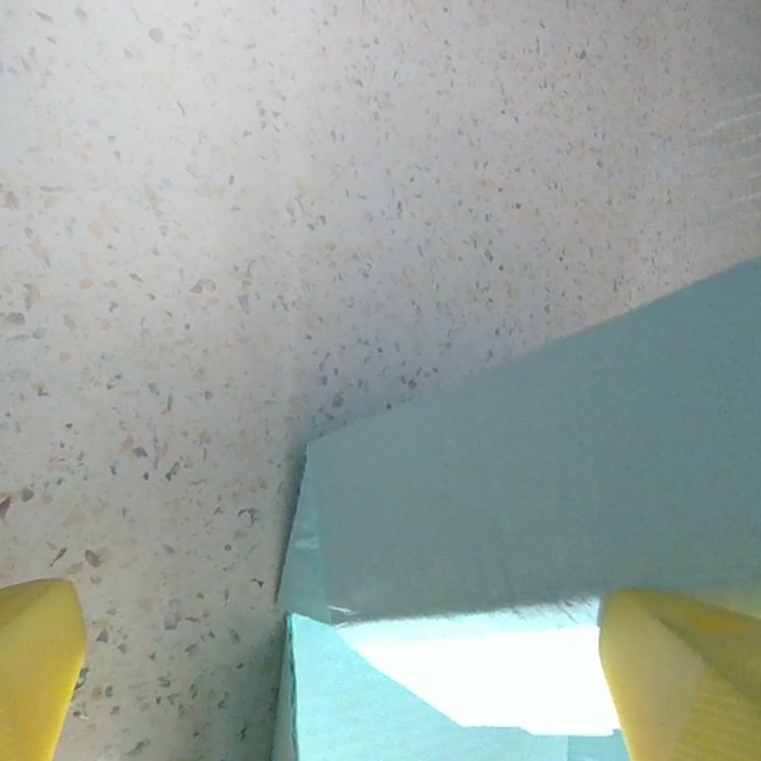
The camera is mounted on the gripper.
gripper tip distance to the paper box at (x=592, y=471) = 45 mm
